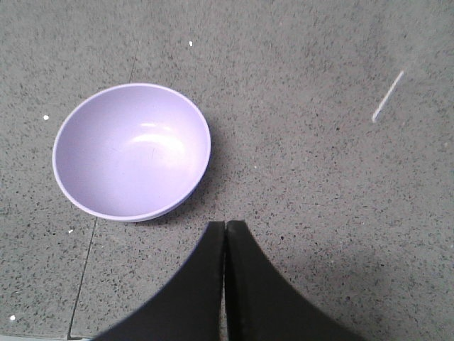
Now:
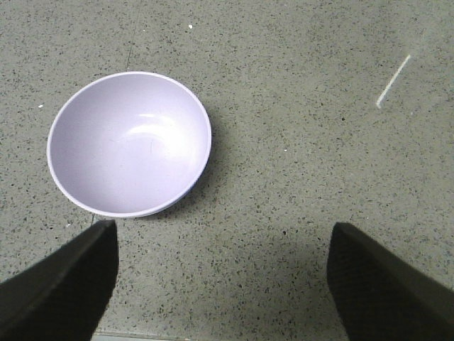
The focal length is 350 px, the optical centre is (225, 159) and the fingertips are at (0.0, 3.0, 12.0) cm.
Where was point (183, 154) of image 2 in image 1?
[183, 162]
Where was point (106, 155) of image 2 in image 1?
[109, 163]
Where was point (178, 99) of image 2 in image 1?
[179, 110]
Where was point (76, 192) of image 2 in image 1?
[80, 197]
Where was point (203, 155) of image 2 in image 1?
[202, 163]
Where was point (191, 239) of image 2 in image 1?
[191, 244]
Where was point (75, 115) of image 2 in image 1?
[79, 125]
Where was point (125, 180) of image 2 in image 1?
[127, 186]
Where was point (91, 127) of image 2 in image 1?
[95, 136]
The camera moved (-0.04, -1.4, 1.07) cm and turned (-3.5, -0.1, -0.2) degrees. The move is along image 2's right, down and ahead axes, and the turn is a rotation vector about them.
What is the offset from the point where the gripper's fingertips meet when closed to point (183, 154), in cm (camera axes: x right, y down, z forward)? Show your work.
In image 1: (183, 162)
Lens distortion: small
Corrected for the turn = (183, 162) rotated by (3.5, 0.1, 0.2) degrees = (184, 140)
Parallax in y = 140 − 154 = -14 px
Pixels from centre = 140 − 159 = -19 px
Depth = (focal length × move down − pixels from centre × move ahead) ÷ parallax = (350 × (-1.4) − (-19) × 1.07) ÷ (-14) = (-490 − (-20.33)) ÷ (-14) = -469.67 ÷ (-14) = 33.5 cm
Right of the camera = (x − centre x) × depth ÷ focal length = (183 − 225) × 33.5 ÷ 350 = -4.0 cm
Down from the camera = (y − centre y) × depth ÷ focal length = (154 − 159) × 33.5 ÷ 350 = -0.5 cm
From the fingertips = (right, down, depth) − fingertips = (-4.0, -0.5, 33.5) − (0.0, 3.0, 12.0) = (-4.0, -3.5, 21.5) cm
Would closing now pinch that exact spot? no
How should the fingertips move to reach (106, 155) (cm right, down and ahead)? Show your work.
In image 1: (109, 163)
Lens distortion: small
Corrected for the turn = (109, 163) rotated by (3.5, 0.1, 0.2) degrees = (110, 141)
Parallax in y = 141 − 155 = -14 px
Pixels from centre = 141 − 159 = -18 px
Depth = (focal length × move down − pixels from centre × move ahead) ÷ parallax = (350 × (-1.4) − (-18) × 1.07) ÷ (-14) = (-490 − (-19.26)) ÷ (-14) = -470.74 ÷ (-14) = 33.6 cm
Right of the camera = (x − centre x) × depth ÷ focal length = (106 − 225) × 33.6 ÷ 350 = -11.4 cm
Down from the camera = (y − centre y) × depth ÷ focal length = (155 − 159) × 33.6 ÷ 350 = -0.4 cm
From the fingertips = (right, down, depth) − fingertips = (-11.4, -0.4, 33.6) − (0.0, 3.0, 12.0) = (-11.4, -3.4, 21.6) cm
Would closing now pinch that exact spot? no
